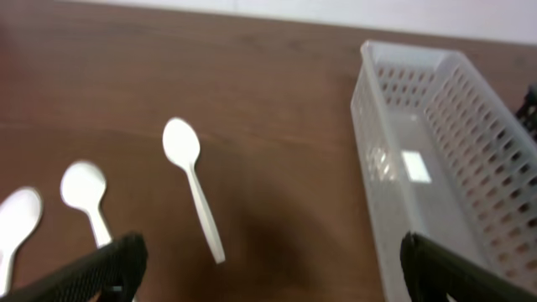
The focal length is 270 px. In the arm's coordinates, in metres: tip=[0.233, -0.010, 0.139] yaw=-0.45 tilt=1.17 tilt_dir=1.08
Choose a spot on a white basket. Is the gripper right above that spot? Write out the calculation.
White basket: pixel (431, 116)
Going straight down, the gripper lands: below the picture
Error right in the picture ≈ 0.222 m
Error up in the picture ≈ 0.230 m
Picture right, in the arm's axes = (cos(yaw), sin(yaw)) = (cos(-0.45), sin(-0.45)) = (0.900, -0.435)
Picture up, in the arm's axes = (-sin(yaw), cos(yaw)) = (0.435, 0.900)
Move = error right · picture right + error up · picture up = 0.222 · (0.900, -0.435) + 0.230 · (0.435, 0.900) = (0.300, 0.110) m
Target = tip + move = (0.233, -0.010) + (0.300, 0.110) = (0.533, 0.100) m
Distance to move = √(0.300² + 0.110²) = 0.320 m
Lined up (within 0.02 m)? 0.320 ≥ 0.02, so no
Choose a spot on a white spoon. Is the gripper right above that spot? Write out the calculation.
White spoon: pixel (82, 187)
Going straight down, the gripper lands: below the picture
Error right in the picture ≈ -0.170 m
Error up in the picture ≈ 0.109 m
Picture right, in the arm's axes = (cos(yaw), sin(yaw)) = (cos(-0.45), sin(-0.45)) = (0.900, -0.435)
Picture up, in the arm's axes = (-sin(yaw), cos(yaw)) = (0.435, 0.900)
Move = error right · picture right + error up · picture up = -0.170 · (0.900, -0.435) + 0.109 · (0.435, 0.900) = (-0.106, 0.172) m
Target = tip + move = (0.233, -0.010) + (-0.106, 0.172) = (0.127, 0.162) m
Distance to move = √((-0.106)² + 0.172²) = 0.202 m
Lined up (within 0.02 m)? 0.202 ≥ 0.02, so no
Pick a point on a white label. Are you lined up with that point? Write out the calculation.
White label: pixel (414, 164)
Going straight down, the gripper lands: below the picture
Error right in the picture ≈ 0.187 m
Error up in the picture ≈ 0.165 m
Picture right, in the arm's axes = (cos(yaw), sin(yaw)) = (cos(-0.45), sin(-0.45)) = (0.900, -0.435)
Picture up, in the arm's axes = (-sin(yaw), cos(yaw)) = (0.435, 0.900)
Move = error right · picture right + error up · picture up = 0.187 · (0.900, -0.435) + 0.165 · (0.435, 0.900) = (0.240, 0.067) m
Target = tip + move = (0.233, -0.010) + (0.240, 0.067) = (0.473, 0.057) m
Distance to move = √(0.240² + 0.067²) = 0.249 m
Lined up (within 0.02 m)? 0.249 ≥ 0.02, so no
